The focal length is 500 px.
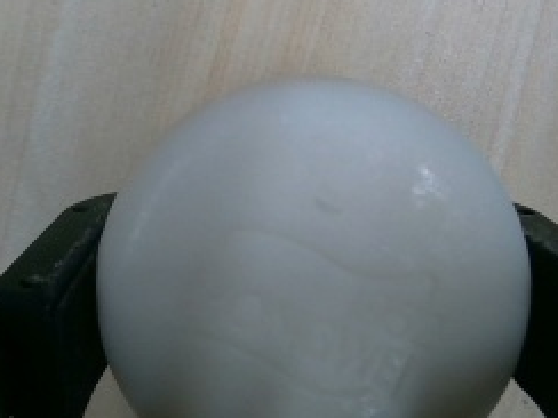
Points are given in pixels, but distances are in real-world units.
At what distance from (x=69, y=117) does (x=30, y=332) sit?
0.059 m

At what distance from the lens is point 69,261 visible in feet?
0.234

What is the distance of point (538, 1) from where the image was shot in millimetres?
112

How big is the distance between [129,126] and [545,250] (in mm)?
85

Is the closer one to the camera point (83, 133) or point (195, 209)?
point (195, 209)

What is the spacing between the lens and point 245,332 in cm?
6.6

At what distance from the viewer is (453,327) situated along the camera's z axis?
68mm

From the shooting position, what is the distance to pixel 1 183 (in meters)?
0.110

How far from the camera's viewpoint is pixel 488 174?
0.072 meters

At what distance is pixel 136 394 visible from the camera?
0.235 feet

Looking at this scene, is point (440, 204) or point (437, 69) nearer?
point (440, 204)

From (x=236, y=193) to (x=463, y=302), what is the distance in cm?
3.4

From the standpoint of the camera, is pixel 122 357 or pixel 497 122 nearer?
pixel 122 357

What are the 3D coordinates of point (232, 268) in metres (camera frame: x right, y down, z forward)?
(-0.006, 0.008, 0.065)

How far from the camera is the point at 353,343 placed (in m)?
0.066

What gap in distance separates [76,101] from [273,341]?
0.074 metres

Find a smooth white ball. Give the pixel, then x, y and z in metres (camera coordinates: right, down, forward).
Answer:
(314, 204), at (0.004, -0.001, 0.065)

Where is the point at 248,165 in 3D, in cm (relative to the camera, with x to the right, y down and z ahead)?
(-0.4, -0.6, 6.6)
